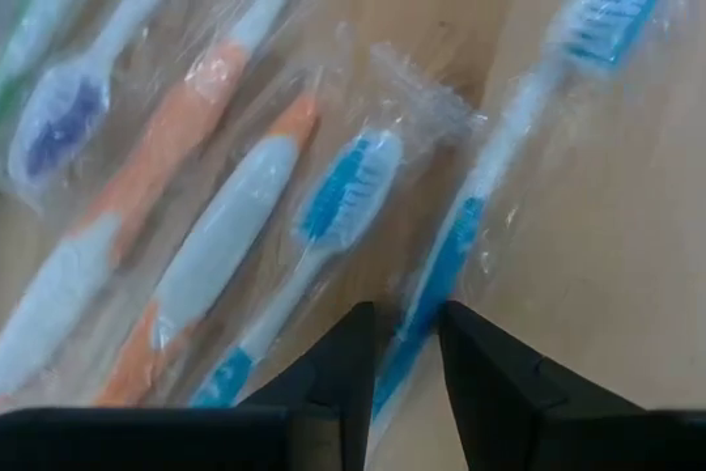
If the image is rotated 180 degrees, which side of the blue-and-white toothbrush at pixel (598, 25) does the green toothbrush at pixel (16, 63) end up on: left or right?

Right.

Suppose you trimmed away the left half of the picture. Would most of the blue-and-white toothbrush at pixel (598, 25) remain?

Yes.

If you slide a card upward over the picture from the bottom, which of the blue-and-white toothbrush at pixel (598, 25) or the thin toothbrush at pixel (66, 110) disappears later?

The blue-and-white toothbrush.

Sweeping a ruler's edge top-to-bottom across the picture, which object does it meet first, the blue-and-white toothbrush at pixel (598, 25) or the thin toothbrush at pixel (66, 110)?

The blue-and-white toothbrush.

Would cropping away the right half of the photo leave the green toothbrush at pixel (16, 63) in it?

Yes.

